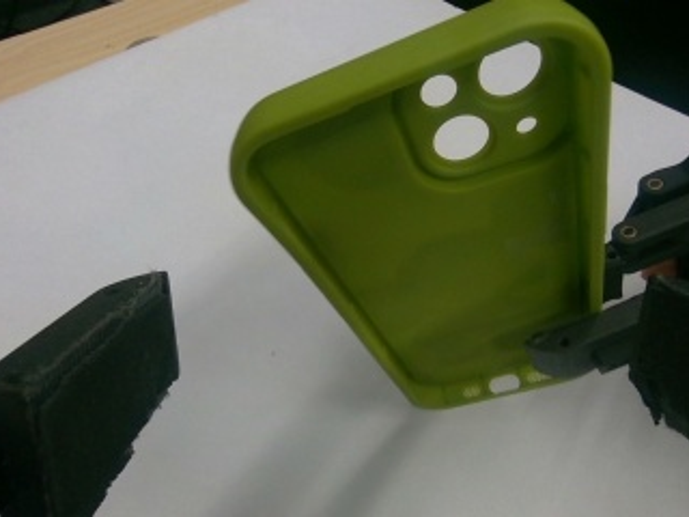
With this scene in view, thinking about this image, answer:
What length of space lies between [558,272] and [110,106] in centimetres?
29.3

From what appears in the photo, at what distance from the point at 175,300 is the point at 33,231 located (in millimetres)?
85

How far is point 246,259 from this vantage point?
0.252 meters

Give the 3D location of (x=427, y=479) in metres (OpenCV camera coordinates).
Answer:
(0.035, 0.094, 0.197)

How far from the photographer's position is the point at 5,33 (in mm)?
1460

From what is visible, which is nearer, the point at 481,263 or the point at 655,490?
the point at 481,263

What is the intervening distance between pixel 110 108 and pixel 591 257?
0.985 ft

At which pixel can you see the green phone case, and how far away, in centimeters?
(442, 227), 13.3 centimeters

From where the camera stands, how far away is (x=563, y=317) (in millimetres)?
164

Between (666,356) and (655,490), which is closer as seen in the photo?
(666,356)

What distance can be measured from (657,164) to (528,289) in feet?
0.936

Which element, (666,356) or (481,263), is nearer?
(666,356)

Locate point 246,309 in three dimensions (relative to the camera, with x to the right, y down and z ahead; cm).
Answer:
(-4.8, 2.5, 23.4)

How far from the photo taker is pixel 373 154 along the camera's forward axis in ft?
0.377

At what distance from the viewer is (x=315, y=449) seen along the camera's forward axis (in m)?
0.199

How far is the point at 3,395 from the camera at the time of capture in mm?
55

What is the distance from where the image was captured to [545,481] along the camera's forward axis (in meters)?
0.203

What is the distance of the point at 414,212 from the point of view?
12.9cm
